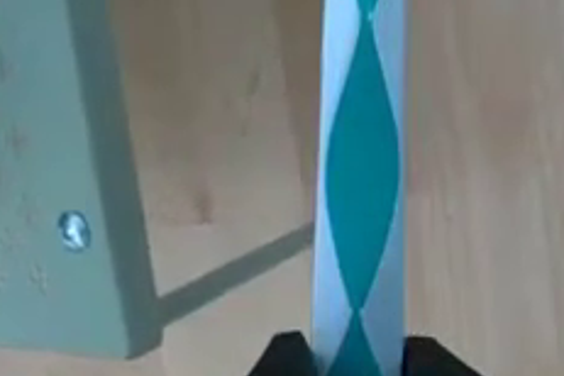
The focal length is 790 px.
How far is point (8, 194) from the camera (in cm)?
18.4
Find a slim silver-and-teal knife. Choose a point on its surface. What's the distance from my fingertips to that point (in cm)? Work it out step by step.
Where the fingertips would meet: pixel (360, 366), depth ≈ 11.0 cm
Slim silver-and-teal knife: pixel (360, 72), depth ≈ 9.7 cm
Forward = object depth − fingertip depth = 9.7 − 11.0 = -1.3 cm
Right of the fingertips ≈ -0.1 cm
Down from the fingertips ≈ -3.8 cm
Total distance = √(forward² + right² + down²) = √((-1.3)² + (-0.1)² + (-3.8)²) = 4.0 cm
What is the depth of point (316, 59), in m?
0.305
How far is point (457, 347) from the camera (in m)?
0.309
